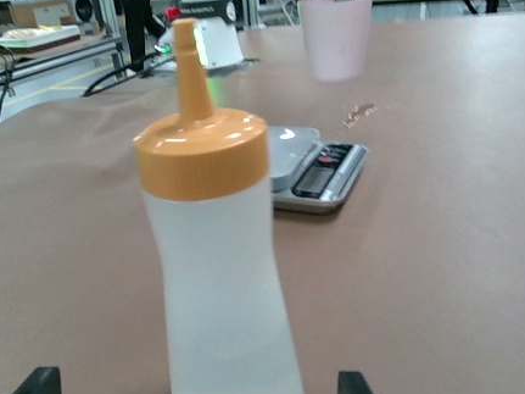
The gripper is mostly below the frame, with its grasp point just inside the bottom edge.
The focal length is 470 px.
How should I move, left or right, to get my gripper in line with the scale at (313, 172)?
The scale at (313, 172)? right.
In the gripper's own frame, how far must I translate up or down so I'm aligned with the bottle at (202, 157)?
Go 7.7 cm up.
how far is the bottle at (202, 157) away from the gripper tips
About 7.7 cm.
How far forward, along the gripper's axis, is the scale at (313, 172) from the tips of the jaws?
Roughly 31.6 cm.
